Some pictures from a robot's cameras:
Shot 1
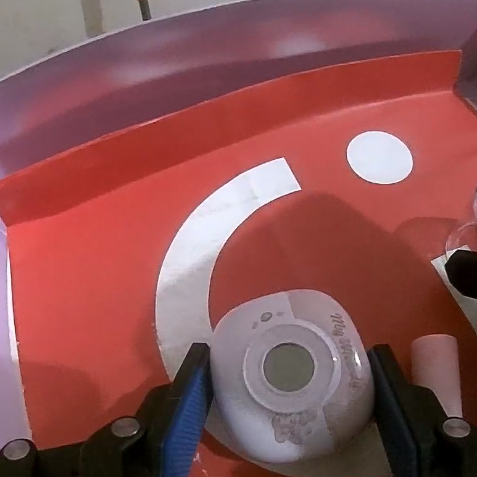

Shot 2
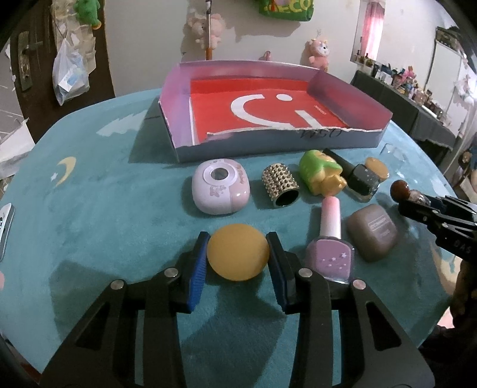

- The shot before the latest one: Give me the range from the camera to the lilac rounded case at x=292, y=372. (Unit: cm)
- The depth at the lilac rounded case at x=292, y=372 is 9.9 centimetres.
